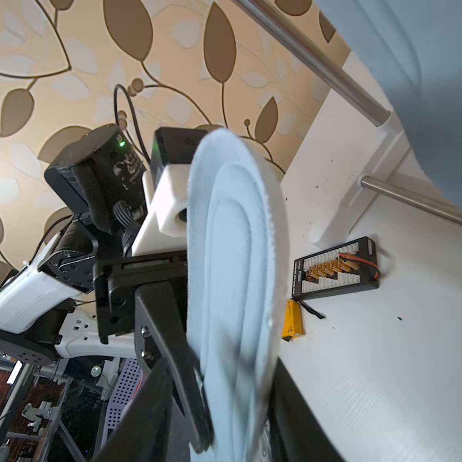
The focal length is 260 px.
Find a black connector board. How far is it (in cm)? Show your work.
Pixel: (328, 275)
Edge pixels: (330, 248), (337, 294)
Apparent span = √((337 - 330)² + (294 - 248)²) = 47 px
True span ≈ 6.9 cm
Depth = focal length × true span / apparent span = 260 × 6.9 / 47 = 38.2 cm
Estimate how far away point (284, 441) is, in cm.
6.9
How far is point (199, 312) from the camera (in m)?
0.119
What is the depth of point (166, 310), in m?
0.157
